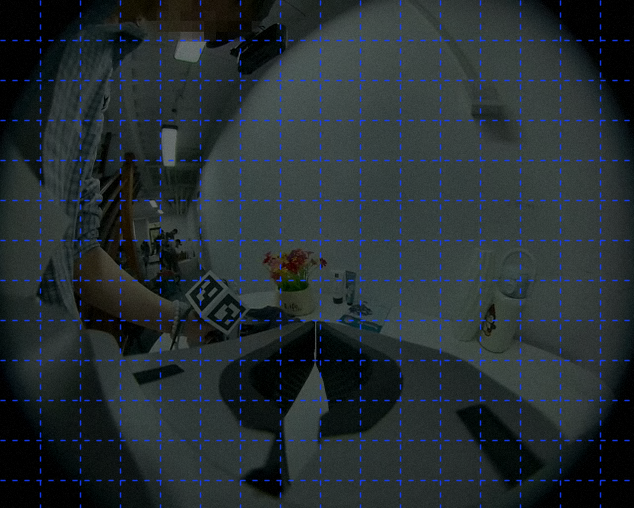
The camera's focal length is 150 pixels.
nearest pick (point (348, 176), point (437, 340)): point (437, 340)
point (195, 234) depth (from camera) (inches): 125.3
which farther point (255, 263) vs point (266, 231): point (255, 263)
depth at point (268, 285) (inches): 36.9
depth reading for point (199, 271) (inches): 133.1
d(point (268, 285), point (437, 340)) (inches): 35.4
